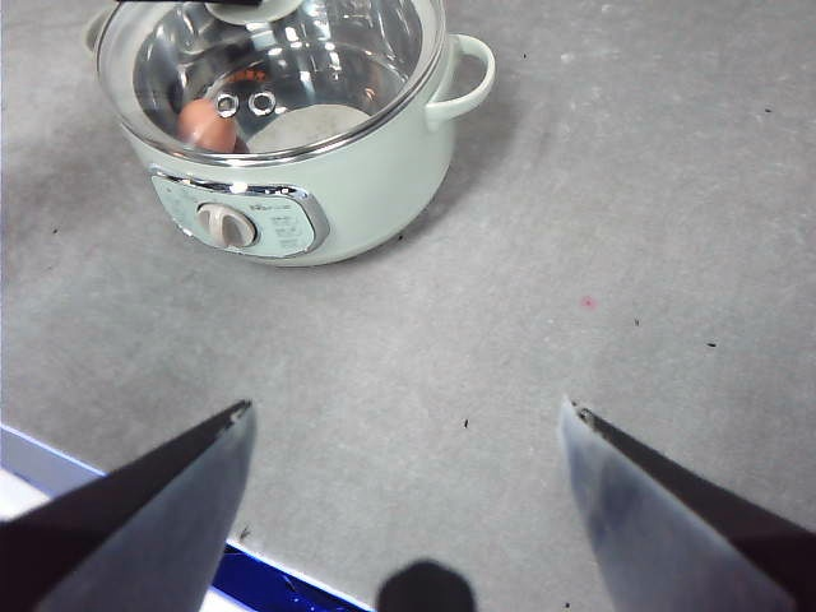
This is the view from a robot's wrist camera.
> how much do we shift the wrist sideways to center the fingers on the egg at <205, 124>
I'd say 15.6 cm left.
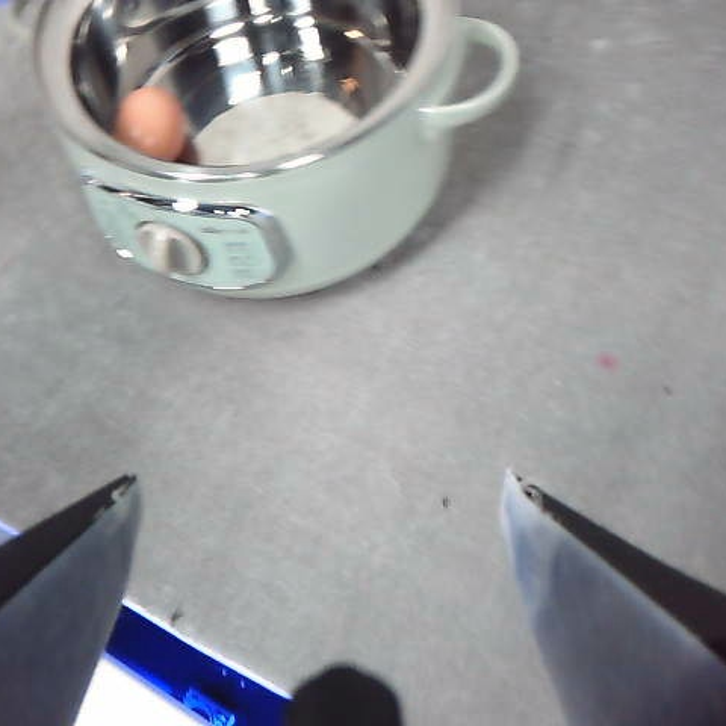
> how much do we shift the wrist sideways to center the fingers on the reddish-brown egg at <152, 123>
I'd say 11.0 cm left.
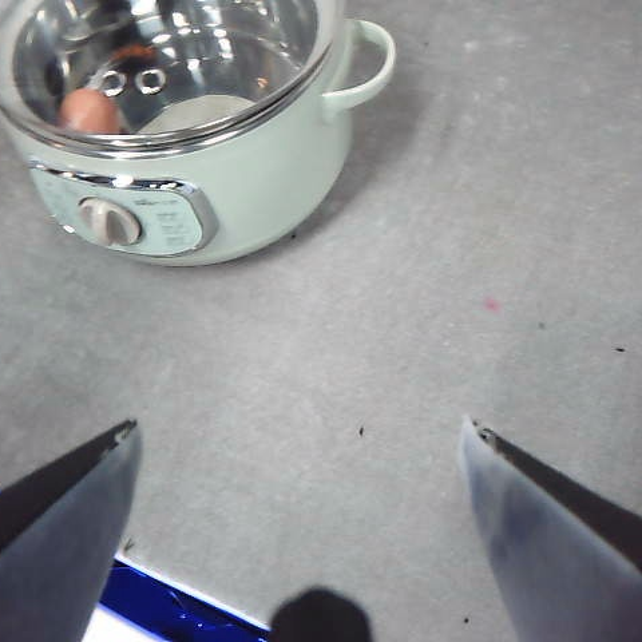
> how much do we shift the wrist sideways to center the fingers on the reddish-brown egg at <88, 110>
I'd say 15.4 cm left.
